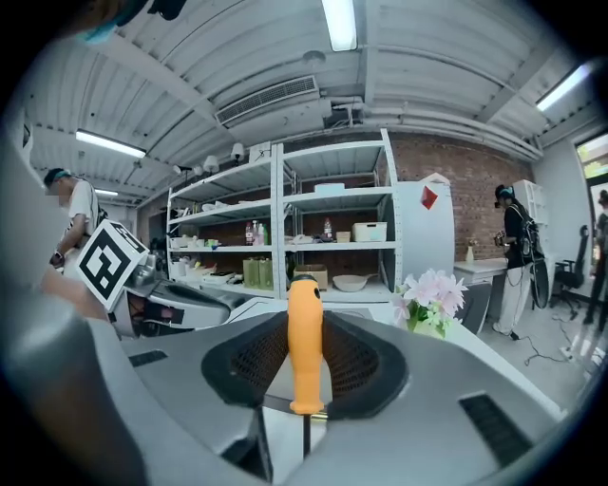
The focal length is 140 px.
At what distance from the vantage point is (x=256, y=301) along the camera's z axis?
626 millimetres

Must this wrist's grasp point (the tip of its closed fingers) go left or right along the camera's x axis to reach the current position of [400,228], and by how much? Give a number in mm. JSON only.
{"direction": "right", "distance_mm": 716}

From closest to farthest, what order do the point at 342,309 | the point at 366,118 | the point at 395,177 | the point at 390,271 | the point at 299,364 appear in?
the point at 299,364
the point at 342,309
the point at 395,177
the point at 390,271
the point at 366,118

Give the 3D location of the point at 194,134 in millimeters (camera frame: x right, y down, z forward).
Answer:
(-1776, -1763, 1625)

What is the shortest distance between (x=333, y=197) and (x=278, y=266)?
2.412 feet

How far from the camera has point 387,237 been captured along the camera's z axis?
123.2 centimetres

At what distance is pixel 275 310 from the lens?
1.765 feet

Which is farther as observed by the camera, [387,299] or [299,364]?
[387,299]

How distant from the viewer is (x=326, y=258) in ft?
5.677

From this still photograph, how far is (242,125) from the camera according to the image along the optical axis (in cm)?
143.7

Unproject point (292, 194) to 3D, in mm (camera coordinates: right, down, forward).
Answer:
(-162, -629, 1753)

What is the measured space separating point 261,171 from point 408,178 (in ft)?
5.759

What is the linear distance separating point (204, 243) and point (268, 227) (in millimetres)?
885

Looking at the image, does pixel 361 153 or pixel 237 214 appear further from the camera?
pixel 237 214

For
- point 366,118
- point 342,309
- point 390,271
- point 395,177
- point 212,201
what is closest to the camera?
point 342,309

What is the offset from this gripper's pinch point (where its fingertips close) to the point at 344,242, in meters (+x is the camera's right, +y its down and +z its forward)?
(0.320, -0.064, 1.012)

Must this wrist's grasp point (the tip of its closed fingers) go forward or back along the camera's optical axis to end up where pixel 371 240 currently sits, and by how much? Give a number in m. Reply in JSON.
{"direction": "forward", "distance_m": 0.916}

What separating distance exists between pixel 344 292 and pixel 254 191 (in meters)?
1.782

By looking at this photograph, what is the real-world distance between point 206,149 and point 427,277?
10.828 feet

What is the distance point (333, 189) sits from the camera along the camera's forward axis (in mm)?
1088

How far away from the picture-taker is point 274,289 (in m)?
1.228

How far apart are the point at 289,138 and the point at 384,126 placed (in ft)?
4.121

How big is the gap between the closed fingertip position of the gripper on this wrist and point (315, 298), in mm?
19

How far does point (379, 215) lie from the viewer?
1.497 meters

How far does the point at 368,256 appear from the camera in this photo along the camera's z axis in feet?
5.250

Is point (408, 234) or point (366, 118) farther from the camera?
point (366, 118)

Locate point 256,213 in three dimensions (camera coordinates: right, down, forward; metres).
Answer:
(-0.592, -0.373, 1.668)
